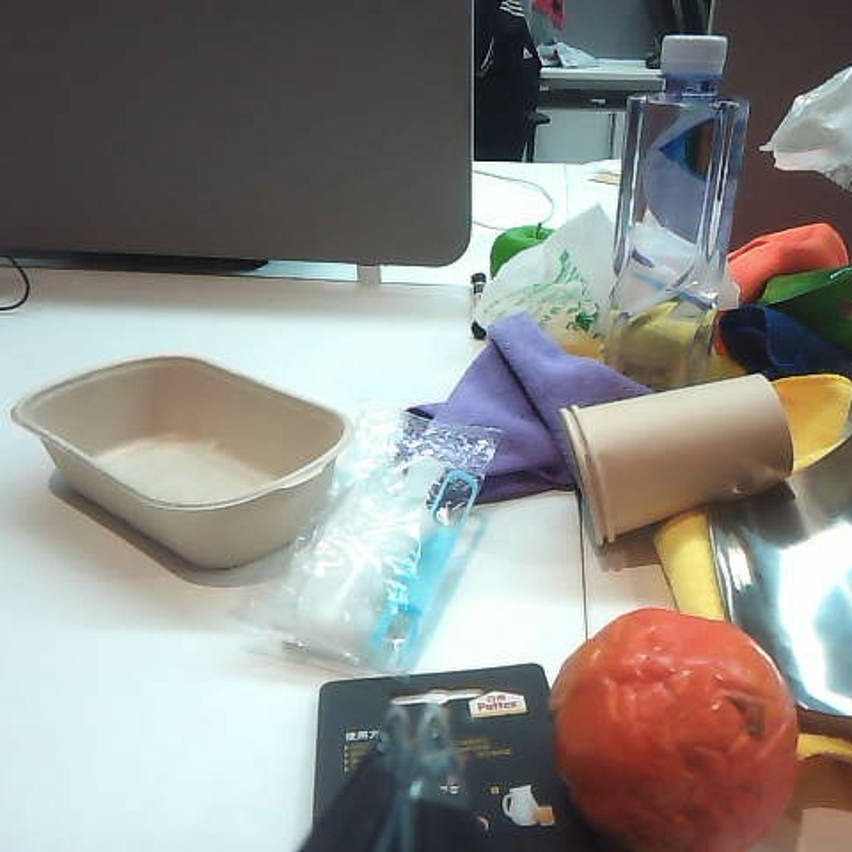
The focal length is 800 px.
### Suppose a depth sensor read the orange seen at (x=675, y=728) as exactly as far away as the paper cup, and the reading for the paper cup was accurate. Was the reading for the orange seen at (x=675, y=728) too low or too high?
too high

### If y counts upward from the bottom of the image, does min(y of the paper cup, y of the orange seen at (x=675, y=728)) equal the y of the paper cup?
no

